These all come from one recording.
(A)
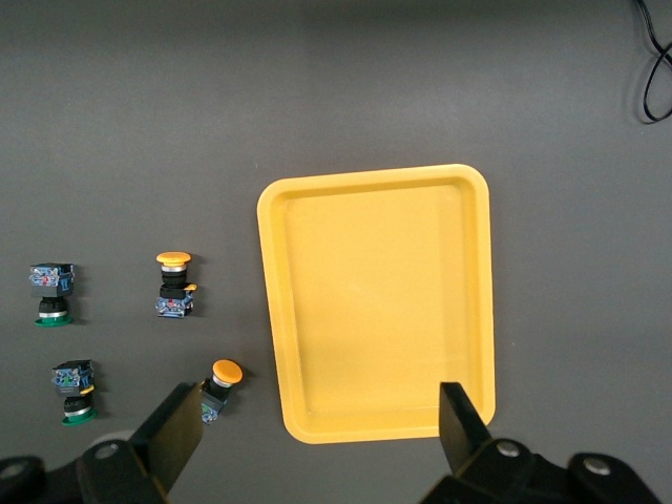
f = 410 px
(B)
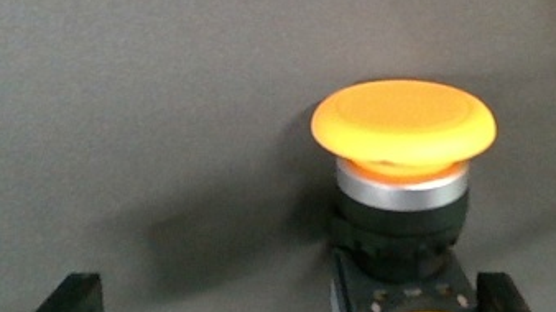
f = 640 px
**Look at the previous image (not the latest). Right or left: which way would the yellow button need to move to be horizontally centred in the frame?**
right

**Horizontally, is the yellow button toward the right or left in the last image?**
right

